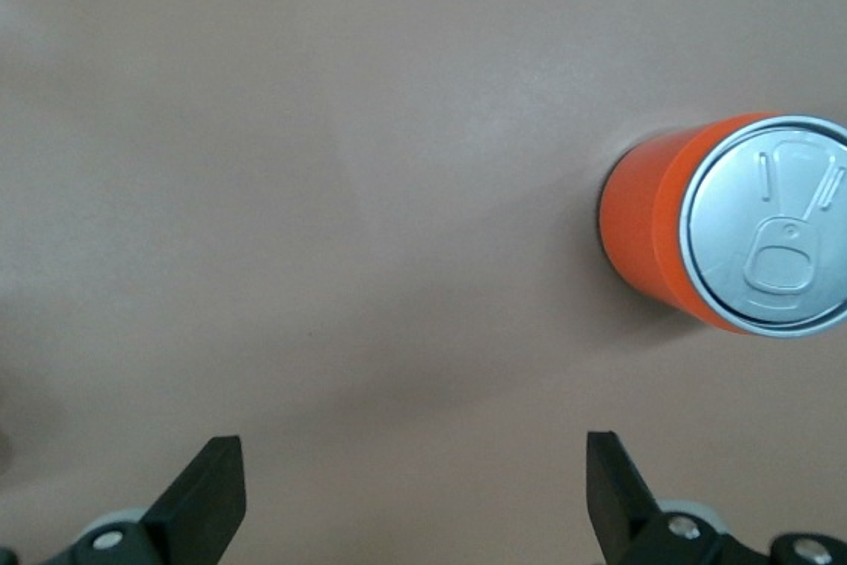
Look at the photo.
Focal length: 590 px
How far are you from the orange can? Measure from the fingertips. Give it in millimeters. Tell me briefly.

roughly 356 mm

